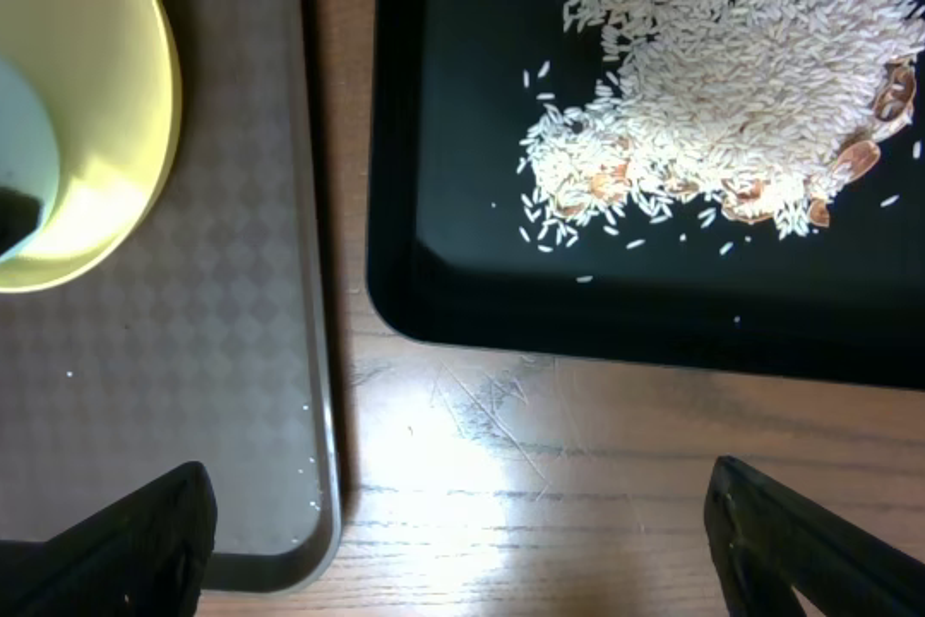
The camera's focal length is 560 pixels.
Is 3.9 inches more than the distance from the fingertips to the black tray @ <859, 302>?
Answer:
no
